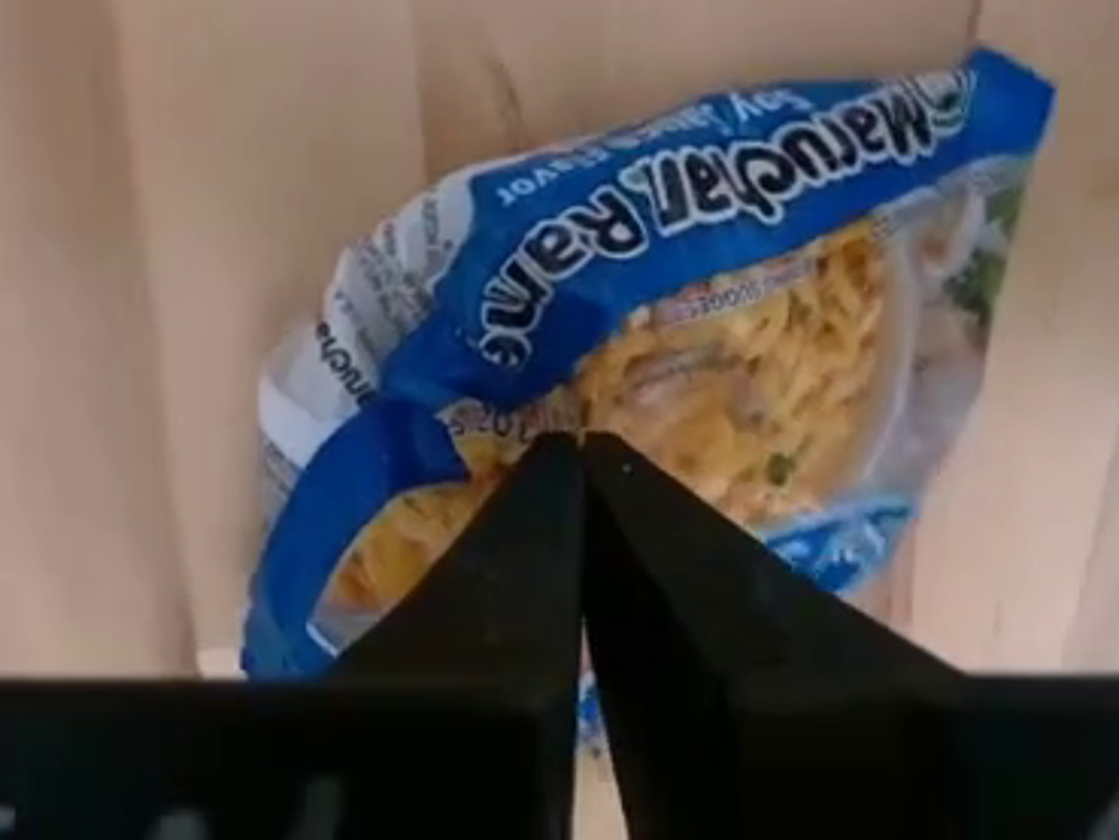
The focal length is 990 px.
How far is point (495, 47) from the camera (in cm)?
14.2
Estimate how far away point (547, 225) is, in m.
0.114
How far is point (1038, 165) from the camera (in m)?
0.170
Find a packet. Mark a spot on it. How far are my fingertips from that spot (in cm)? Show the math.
Where the fingertips would meet: at (588, 467), depth ≈ 10.9 cm
Packet: at (698, 283), depth ≈ 11.6 cm
Ahead = object depth - fingertip depth = 11.6 - 10.9 = 0.7 cm
Right of the fingertips ≈ 1.4 cm
Down from the fingertips ≈ -2.0 cm
Straight-line distance = √(ahead² + right² + down²) = √(0.7² + 1.4² + (-2.0)²) = 2.5 cm
